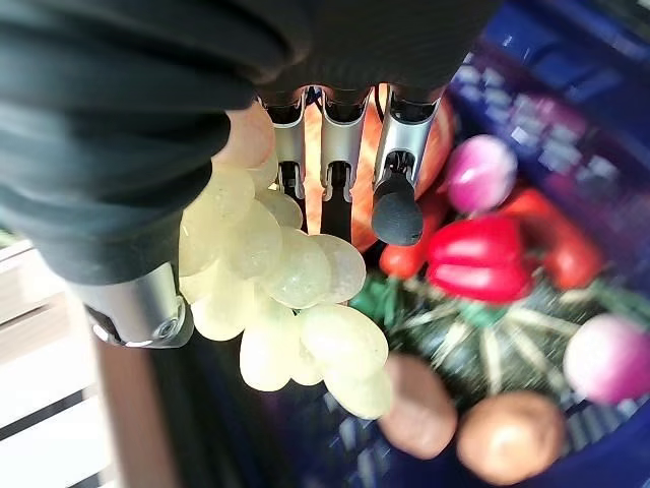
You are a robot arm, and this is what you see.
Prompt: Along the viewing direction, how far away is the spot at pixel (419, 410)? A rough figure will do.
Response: Roughly 0.31 m.

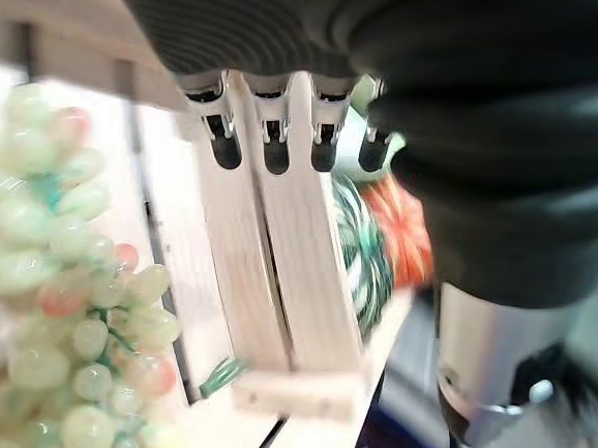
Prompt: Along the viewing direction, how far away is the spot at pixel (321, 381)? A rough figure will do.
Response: Roughly 0.28 m.

